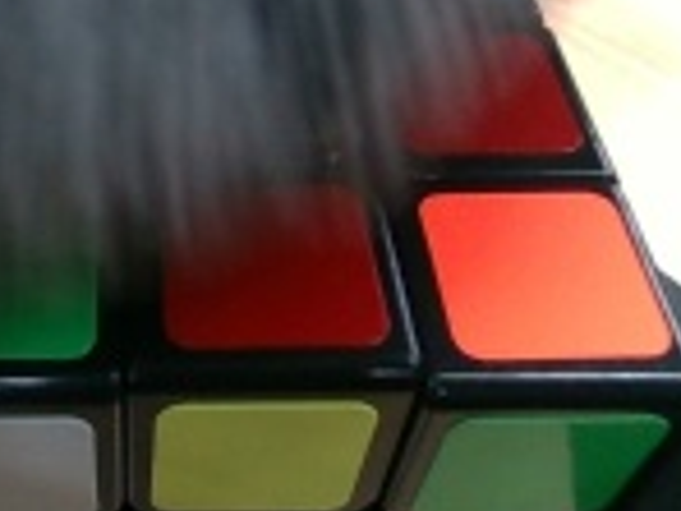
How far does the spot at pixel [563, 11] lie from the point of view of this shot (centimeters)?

About 34.8 centimeters

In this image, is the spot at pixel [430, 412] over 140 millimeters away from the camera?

No

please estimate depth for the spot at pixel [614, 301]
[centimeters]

About 7.9 centimeters

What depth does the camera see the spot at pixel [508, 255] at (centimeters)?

About 8.0 centimeters

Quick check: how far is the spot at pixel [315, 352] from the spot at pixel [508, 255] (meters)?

About 0.018 meters

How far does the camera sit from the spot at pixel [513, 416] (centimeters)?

About 7.5 centimeters

